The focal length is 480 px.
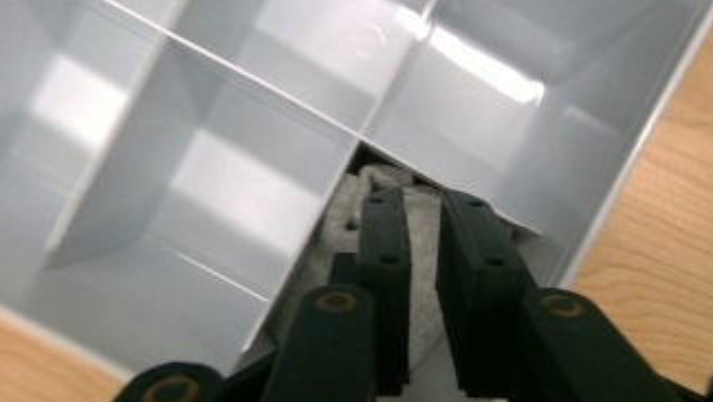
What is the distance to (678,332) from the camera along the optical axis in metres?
0.187

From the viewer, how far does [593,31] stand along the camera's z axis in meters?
0.164

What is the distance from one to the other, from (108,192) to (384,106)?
0.100m

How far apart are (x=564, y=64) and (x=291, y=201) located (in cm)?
11.8

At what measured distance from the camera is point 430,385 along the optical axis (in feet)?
0.448

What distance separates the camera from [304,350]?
61 mm

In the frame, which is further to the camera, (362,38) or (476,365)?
(362,38)

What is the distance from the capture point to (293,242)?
0.191 meters

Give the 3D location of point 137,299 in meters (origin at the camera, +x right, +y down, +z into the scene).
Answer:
(-0.068, 0.031, 0.151)

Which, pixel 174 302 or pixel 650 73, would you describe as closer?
pixel 650 73

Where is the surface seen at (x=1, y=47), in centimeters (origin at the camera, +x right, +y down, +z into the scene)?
(-12.2, -5.3, 17.2)

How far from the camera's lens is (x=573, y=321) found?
65 mm

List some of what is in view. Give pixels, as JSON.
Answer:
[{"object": "crumpled white cloth-like wad", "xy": [423, 280]}]

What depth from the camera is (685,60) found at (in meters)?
0.110

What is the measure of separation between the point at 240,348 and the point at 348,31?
0.123 m

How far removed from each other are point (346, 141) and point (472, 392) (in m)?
0.124

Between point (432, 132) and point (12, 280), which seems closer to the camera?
point (12, 280)

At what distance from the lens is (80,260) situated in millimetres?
156
